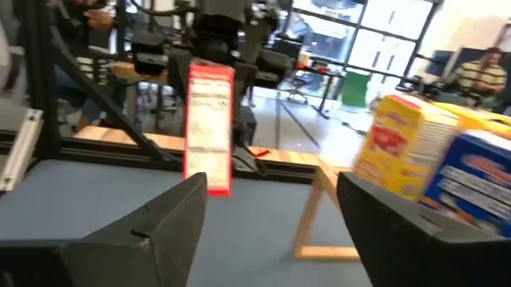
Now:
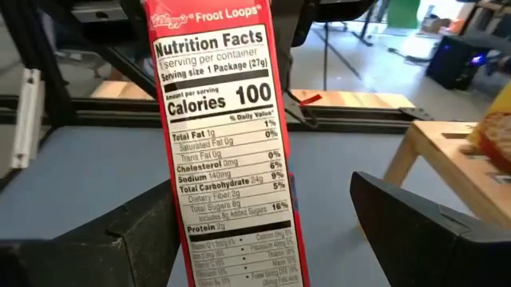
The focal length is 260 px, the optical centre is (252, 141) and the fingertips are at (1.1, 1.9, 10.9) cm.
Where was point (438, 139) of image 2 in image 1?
[330, 176]
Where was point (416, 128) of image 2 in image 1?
[320, 170]
